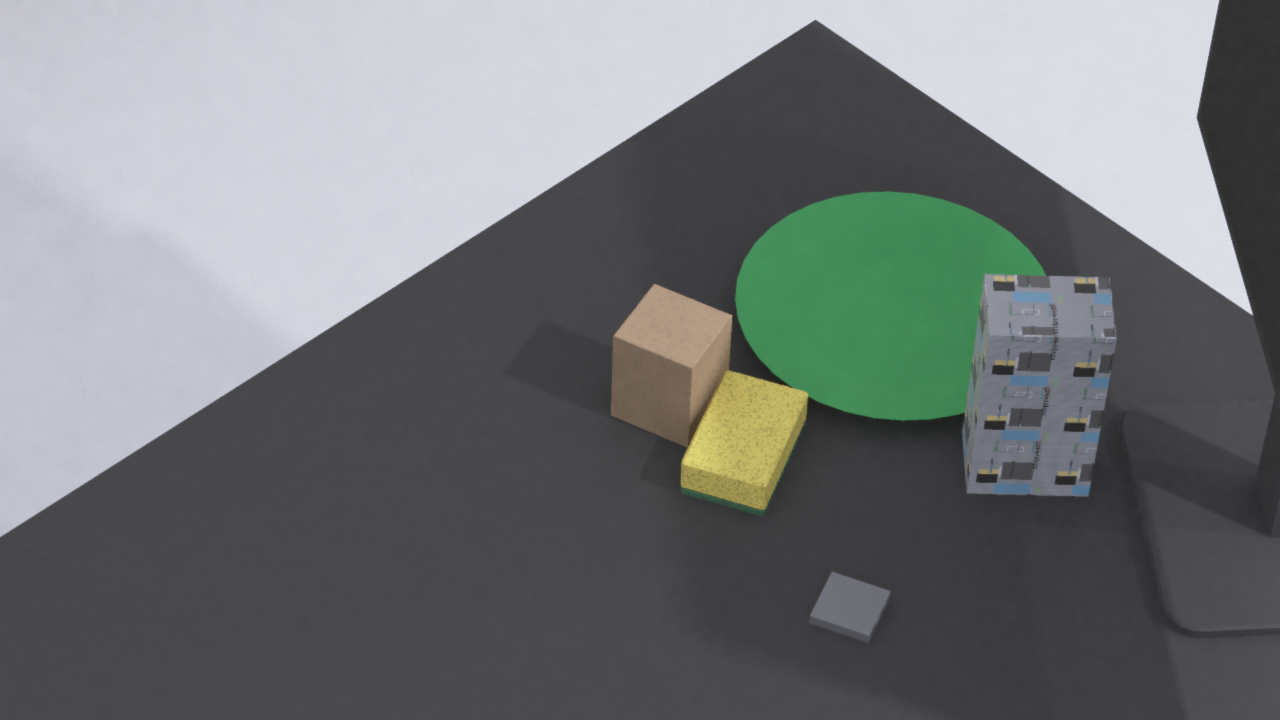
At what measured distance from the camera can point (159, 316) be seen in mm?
3837

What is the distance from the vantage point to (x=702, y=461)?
252.7cm

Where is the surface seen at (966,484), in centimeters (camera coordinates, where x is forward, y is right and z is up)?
(256.0, 24.2, -9.2)

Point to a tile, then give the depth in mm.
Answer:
[850, 607], 2471 mm

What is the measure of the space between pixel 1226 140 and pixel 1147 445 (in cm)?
23.4

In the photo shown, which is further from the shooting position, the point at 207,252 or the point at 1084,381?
the point at 207,252

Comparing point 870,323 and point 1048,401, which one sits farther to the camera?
point 870,323

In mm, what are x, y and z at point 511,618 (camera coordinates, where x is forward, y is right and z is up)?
(2466, -92, -184)

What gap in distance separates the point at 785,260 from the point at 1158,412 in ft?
1.037

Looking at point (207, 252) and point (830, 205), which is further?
point (207, 252)

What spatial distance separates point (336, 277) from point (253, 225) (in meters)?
0.128

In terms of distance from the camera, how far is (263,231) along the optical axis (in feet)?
12.906

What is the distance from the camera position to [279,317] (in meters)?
3.841

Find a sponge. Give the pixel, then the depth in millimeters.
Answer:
[744,443], 2541 millimeters

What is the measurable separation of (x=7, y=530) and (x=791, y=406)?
4.302 ft

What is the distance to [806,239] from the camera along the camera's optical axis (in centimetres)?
272.0

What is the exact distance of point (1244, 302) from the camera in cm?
389.7

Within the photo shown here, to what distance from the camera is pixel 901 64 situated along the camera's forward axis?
4.160m

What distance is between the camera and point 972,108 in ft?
13.481
